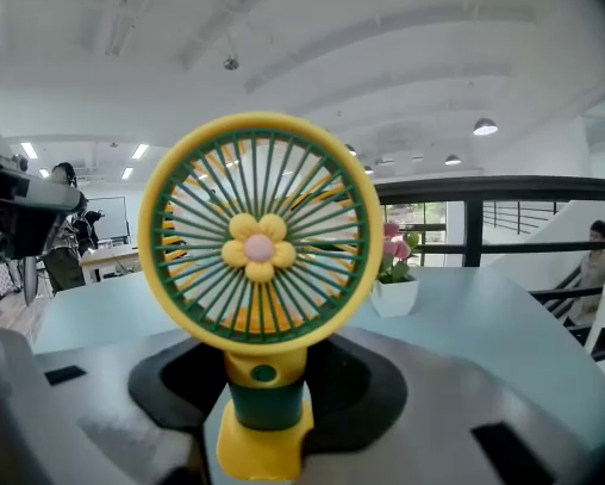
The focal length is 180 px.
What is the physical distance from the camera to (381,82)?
9.620ft

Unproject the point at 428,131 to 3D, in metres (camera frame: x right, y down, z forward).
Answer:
(3.854, -3.146, 4.380)

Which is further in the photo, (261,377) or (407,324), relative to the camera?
(407,324)

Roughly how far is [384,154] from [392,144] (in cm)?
40.3

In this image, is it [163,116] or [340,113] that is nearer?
[163,116]

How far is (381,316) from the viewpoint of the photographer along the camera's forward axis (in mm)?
301

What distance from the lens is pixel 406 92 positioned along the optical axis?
10.171ft

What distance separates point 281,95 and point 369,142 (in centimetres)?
341.4

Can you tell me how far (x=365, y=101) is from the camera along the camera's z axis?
351.5 centimetres

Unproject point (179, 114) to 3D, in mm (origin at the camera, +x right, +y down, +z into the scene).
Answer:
(-1978, -2121, 2119)

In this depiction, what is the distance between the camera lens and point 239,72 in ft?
7.335

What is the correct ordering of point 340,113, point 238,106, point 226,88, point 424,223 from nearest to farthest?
point 226,88 < point 238,106 < point 340,113 < point 424,223

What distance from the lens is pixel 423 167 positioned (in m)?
5.037

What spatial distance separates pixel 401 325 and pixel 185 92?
3.842 metres

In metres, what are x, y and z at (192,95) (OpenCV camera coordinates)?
(-1.848, -2.585, 2.197)

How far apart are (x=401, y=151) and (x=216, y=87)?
215.19 inches

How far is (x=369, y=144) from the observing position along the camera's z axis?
5.380 m

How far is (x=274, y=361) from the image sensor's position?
0.066 m

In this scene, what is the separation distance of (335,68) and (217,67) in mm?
2131

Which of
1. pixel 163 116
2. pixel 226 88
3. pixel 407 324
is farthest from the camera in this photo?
pixel 226 88

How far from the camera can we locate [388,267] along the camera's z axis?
0.261 m

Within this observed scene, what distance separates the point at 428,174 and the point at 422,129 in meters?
1.398

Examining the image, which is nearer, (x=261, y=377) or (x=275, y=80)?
(x=261, y=377)
